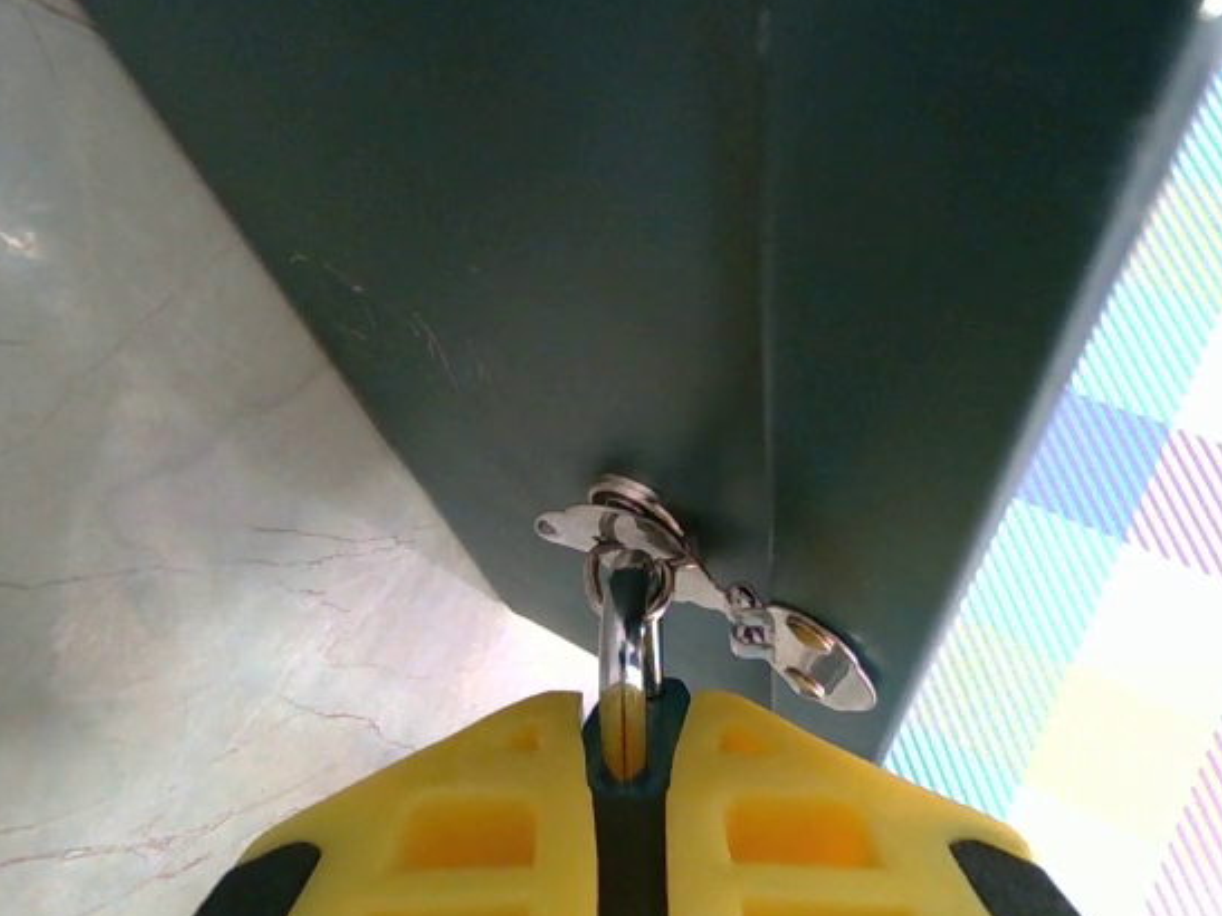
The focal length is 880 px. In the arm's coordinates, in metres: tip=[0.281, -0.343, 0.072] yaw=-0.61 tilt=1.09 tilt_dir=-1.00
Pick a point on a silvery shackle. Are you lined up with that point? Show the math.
Silvery shackle: pixel (628, 646)
Where the gripper would land if lowered vertically: (273, 550)
Error right in the picture ~ 0.007 m
Error up in the picture ~ 0.007 m (measured in the arm's xy plane; from this camera angle, the point appears below the landing spot)
Picture right, in the arm's axes = (cos(yaw), sin(yaw)) = (cos(-0.61), sin(-0.61)) = (0.820, -0.573)
Picture up, in the arm's axes = (-sin(yaw), cos(yaw)) = (0.573, 0.820)
Move = error right * picture right + error up * picture up = 0.007 * (0.820, -0.573) + 0.007 * (0.573, 0.820) = (0.010, 0.002) m
New position = tip + move = (0.281, -0.343) + (0.010, 0.002) = (0.291, -0.341) m
Length of the move = sqrt(0.010**2 + 0.002**2) = 0.010 m
Lined up (within 0.02 m)? 0.010 < 0.02, so yes
